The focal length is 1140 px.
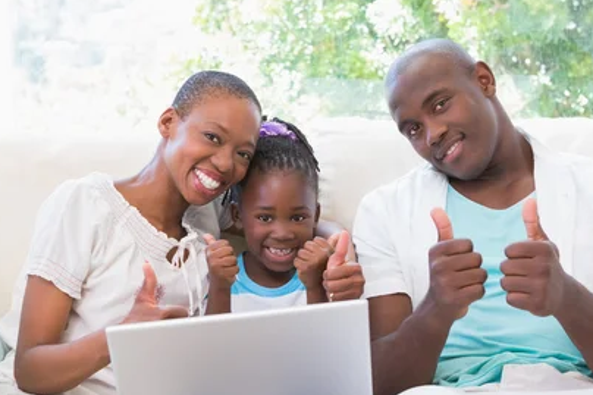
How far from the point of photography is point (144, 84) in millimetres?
2862

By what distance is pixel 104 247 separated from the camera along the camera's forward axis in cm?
184

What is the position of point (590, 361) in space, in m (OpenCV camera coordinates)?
(0.44, 0.24, 1.67)

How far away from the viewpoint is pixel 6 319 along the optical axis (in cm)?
194

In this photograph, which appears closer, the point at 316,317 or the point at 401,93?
the point at 316,317

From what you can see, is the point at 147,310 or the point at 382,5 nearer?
the point at 147,310

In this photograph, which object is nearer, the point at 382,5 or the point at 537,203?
the point at 537,203

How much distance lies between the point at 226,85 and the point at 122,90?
1.03 metres

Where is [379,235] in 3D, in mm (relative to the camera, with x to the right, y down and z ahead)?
(138, 64, 1896)

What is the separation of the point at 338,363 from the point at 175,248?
0.46 m

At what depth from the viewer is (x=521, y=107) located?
2807 mm

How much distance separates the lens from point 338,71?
2826 mm

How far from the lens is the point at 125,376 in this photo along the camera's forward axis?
4.96ft

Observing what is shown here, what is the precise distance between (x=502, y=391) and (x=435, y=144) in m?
0.43

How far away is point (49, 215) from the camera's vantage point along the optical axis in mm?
1838

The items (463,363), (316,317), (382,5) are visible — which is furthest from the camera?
(382,5)

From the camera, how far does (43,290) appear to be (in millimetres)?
1771

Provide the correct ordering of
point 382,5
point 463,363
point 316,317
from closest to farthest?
point 316,317, point 463,363, point 382,5

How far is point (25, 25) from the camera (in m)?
2.86

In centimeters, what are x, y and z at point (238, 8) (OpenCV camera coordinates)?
(-14, -46, 282)

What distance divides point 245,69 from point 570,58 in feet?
2.63

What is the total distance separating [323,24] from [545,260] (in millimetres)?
1378

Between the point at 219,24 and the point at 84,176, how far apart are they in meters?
0.92
